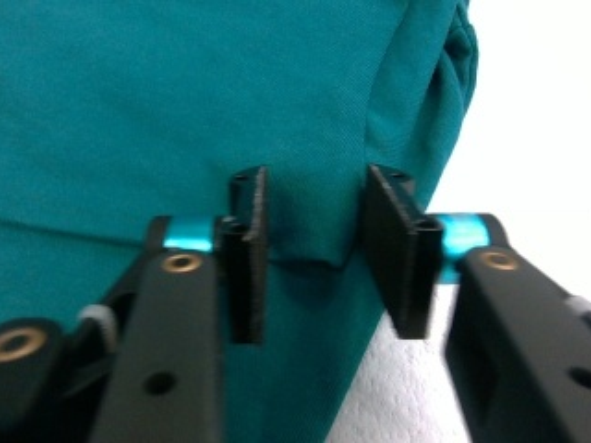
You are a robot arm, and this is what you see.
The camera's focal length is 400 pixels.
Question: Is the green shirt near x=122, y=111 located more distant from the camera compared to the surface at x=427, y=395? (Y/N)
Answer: Y

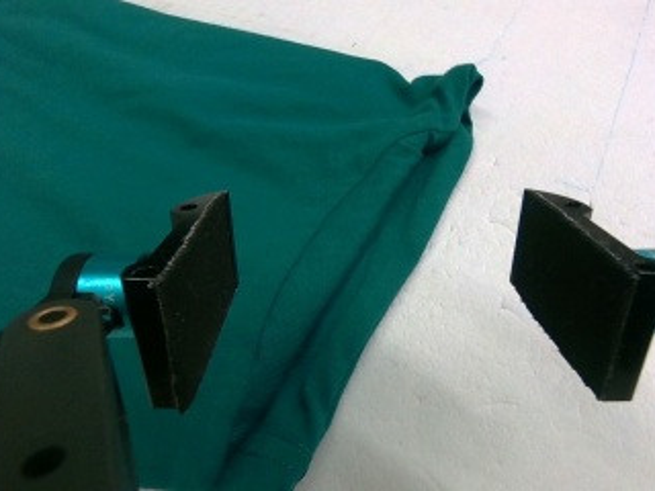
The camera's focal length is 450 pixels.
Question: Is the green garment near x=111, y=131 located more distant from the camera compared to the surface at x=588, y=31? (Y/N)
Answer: N

